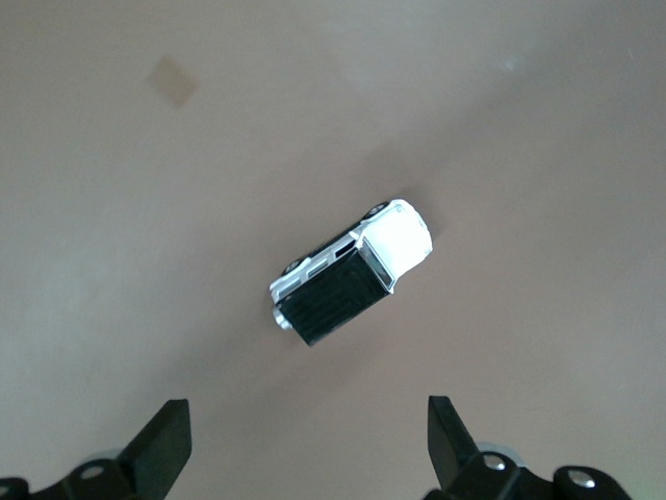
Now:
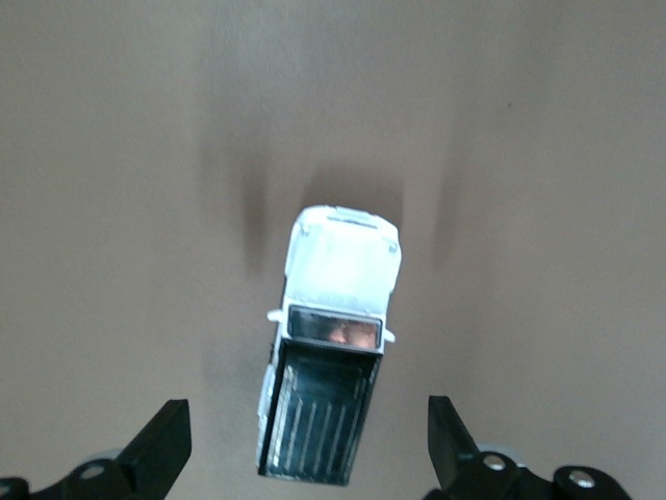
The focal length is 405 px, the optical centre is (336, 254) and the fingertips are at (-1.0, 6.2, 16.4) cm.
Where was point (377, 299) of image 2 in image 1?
[398, 270]
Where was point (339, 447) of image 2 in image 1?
[326, 322]
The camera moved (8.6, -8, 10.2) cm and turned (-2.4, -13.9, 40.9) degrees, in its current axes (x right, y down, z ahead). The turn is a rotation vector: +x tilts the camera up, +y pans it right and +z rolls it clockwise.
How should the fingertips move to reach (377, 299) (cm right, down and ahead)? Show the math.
Same point in image 1: (398, 270)
Lens distortion: small
Corrected for the turn = (398, 270) rotated by (2.4, 13.9, -40.9) degrees = (485, 172)
Disparity in y = 172 - 299 = -127 px
Pixels from centre = 172 - 254 = -82 px
Depth = (focal length × move down - pixels from centre × move ahead) / disparity = (405 × (-8) - (-82) × 10.2) / (-127) = (-3240 - (-836.4)) / (-127) = -2403.6 / (-127) = 18.9 cm
Right of the camera = (x - centre x) × depth / focal length = (377 - 336) × 18.9 / 405 = 1.9 cm
Down from the camera = (y - centre y) × depth / focal length = (299 - 254) × 18.9 / 405 = 2.1 cm
From the fingertips = (right, down, depth) - fingertips = (1.9, 2.1, 18.9) - (-1.0, 6.2, 16.4) = (2.9, -4.1, 2.5) cm
Between the fingers? no
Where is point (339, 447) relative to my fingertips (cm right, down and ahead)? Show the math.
Same point in image 1: (326, 322)
Lens distortion: small
Corrected for the turn = (326, 322) rotated by (2.4, 13.9, -40.9) degrees = (460, 263)
Disparity in y = 263 - 447 = -184 px
Pixels from centre = 263 - 254 = 9 px
Depth = (focal length × move down - pixels from centre × move ahead) / disparity = (405 × (-8) - 9 × 10.2) / (-184) = (-3240 - 91.8) / (-184) = -3331.8 / (-184) = 18.1 cm
Right of the camera = (x - centre x) × depth / focal length = (339 - 336) × 18.1 / 405 = 0.1 cm
Down from the camera = (y - centre y) × depth / focal length = (447 - 254) × 18.1 / 405 = 8.6 cm
From the fingertips = (right, down, depth) - fingertips = (0.1, 8.6, 18.1) - (-1.0, 6.2, 16.4) = (1.1, 2.4, 1.7) cm
Between the fingers? no
